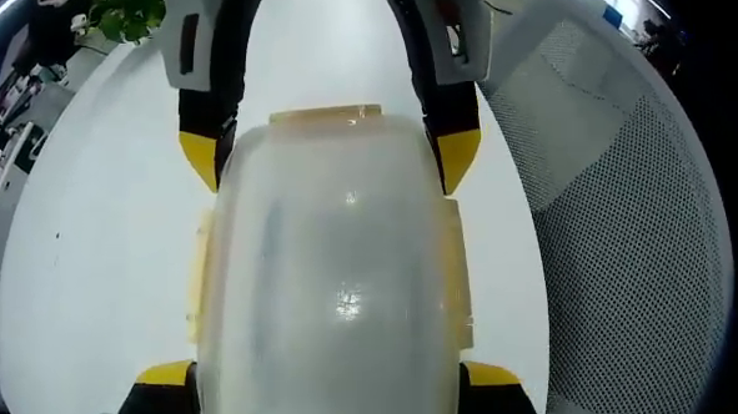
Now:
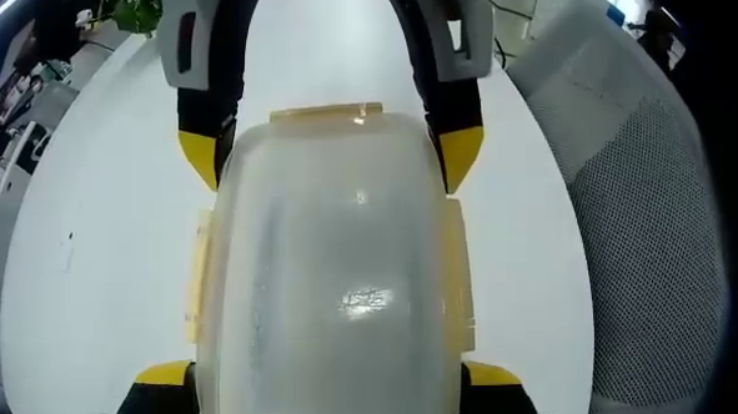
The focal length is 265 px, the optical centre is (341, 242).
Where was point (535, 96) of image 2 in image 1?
[497, 91]
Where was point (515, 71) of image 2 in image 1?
hidden
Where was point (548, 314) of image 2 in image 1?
[482, 322]
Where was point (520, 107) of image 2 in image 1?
hidden
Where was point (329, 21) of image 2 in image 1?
[295, 28]
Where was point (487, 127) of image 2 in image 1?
hidden
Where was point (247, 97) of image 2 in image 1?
hidden
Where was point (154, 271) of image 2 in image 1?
[122, 267]
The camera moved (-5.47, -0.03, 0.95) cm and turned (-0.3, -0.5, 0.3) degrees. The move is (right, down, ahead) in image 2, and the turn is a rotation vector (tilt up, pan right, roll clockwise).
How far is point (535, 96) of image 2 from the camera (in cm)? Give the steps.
Match in image 1: (497, 91)
Lens distortion: too large to triangulate
Depth: about 22.6 cm
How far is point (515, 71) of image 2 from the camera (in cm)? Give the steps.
Match in image 1: hidden, so can't triangulate
Depth: about 23.1 cm
